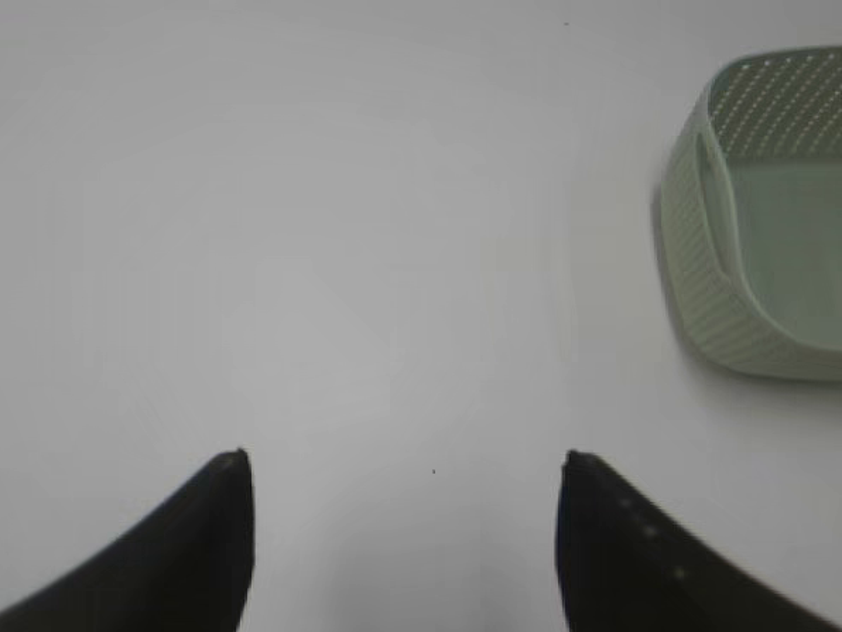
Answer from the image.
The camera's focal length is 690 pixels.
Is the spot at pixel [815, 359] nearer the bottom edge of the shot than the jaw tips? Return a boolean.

false

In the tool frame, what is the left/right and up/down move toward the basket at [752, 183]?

8.1 inches right, 0.2 inches up

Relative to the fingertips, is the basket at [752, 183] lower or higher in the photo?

higher

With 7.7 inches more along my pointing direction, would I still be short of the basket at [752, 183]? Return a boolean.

true

